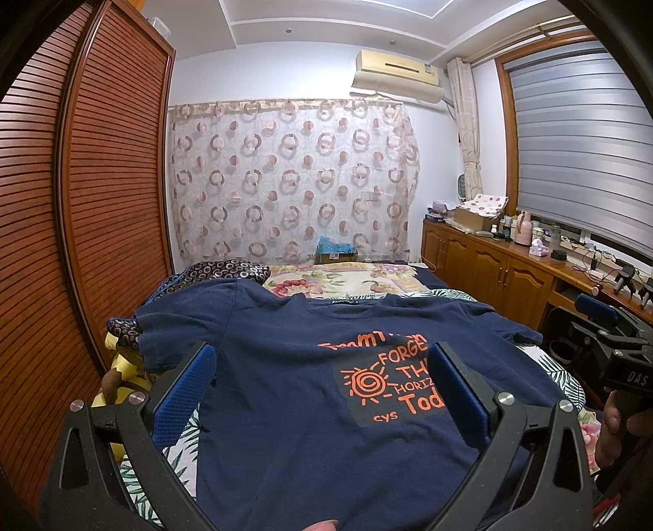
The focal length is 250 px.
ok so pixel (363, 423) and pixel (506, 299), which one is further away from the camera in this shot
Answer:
Pixel (506, 299), it's more distant.
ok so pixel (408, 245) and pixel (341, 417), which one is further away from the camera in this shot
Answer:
Pixel (408, 245), it's more distant.
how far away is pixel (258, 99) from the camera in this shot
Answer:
1.71 metres.
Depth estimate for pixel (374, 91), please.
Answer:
Looks like 1.76 metres.
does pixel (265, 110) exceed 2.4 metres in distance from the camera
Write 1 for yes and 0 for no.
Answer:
0
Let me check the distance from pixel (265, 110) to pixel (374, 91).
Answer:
My estimate is 0.97 metres.
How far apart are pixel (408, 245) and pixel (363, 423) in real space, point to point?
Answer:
About 2.24 metres, straight-line.
